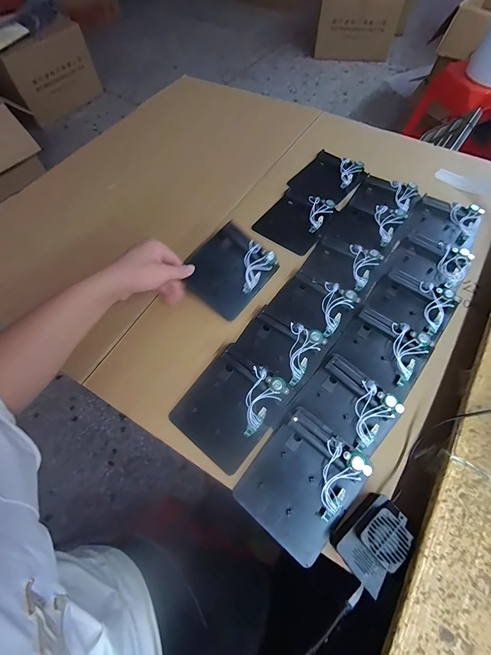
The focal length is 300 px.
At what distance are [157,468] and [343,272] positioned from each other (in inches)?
37.32

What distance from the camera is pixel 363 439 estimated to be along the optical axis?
36.0 centimetres

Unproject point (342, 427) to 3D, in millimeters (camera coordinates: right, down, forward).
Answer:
(119, 124, 372)

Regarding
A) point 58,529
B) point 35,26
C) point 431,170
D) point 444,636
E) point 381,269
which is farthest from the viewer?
point 35,26

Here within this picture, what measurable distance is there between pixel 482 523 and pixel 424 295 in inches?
11.31

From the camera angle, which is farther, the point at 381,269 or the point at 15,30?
the point at 15,30

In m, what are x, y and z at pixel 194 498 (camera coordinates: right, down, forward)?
(-0.172, 0.573, 1.009)

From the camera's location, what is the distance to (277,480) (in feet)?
1.158

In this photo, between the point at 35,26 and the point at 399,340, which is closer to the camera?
the point at 399,340

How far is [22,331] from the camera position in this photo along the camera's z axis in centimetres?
34.0

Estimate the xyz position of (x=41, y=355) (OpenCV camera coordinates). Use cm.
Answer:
(-24.7, 3.4, 36.4)

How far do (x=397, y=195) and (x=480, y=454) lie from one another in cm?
45.8

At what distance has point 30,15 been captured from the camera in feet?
6.043

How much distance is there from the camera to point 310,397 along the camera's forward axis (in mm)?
392

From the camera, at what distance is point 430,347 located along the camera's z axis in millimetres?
402

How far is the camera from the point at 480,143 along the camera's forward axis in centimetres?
154.4

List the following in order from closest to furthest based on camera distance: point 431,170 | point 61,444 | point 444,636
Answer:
point 444,636 → point 431,170 → point 61,444

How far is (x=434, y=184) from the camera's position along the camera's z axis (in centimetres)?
62.1

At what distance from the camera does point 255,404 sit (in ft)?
1.235

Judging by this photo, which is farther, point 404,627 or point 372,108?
point 372,108

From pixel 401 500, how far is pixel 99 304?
0.425m

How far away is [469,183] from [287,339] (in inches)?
20.24

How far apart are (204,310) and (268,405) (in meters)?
0.176
